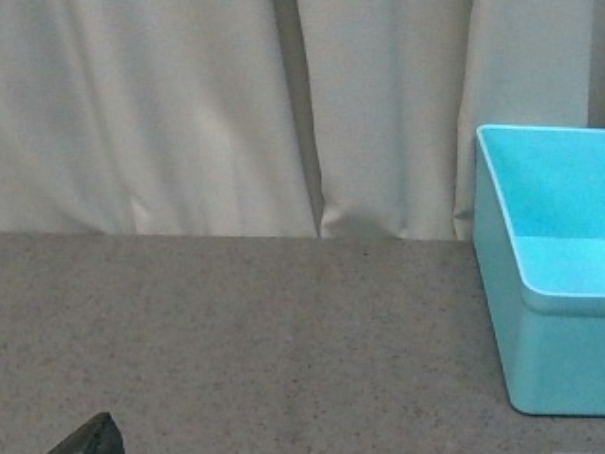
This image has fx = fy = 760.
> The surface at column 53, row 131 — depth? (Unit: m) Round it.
About 0.63 m.
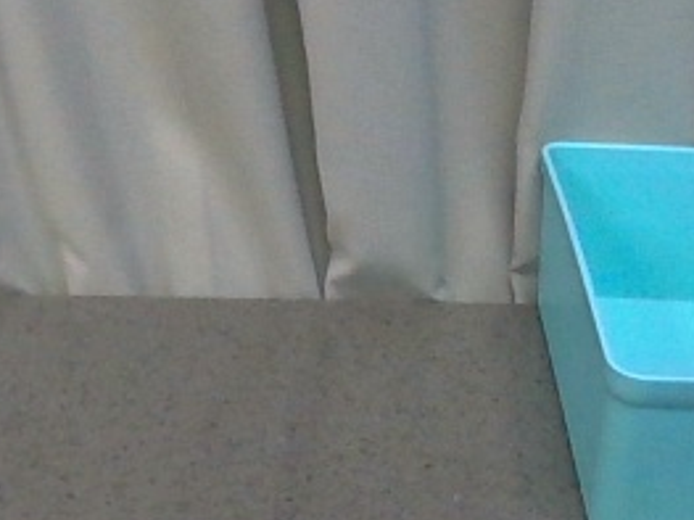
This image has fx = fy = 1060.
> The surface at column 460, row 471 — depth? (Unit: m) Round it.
About 0.52 m.
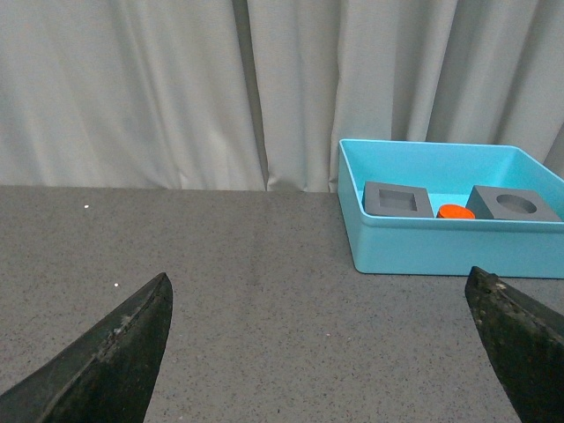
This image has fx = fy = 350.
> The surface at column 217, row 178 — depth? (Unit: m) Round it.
About 0.66 m.
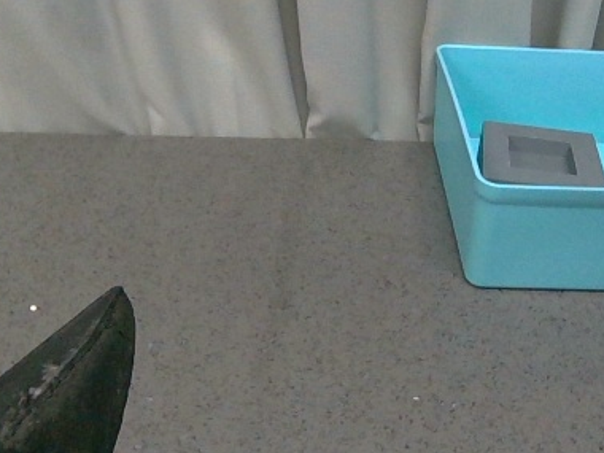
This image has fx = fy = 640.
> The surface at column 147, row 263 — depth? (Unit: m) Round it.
About 0.51 m.
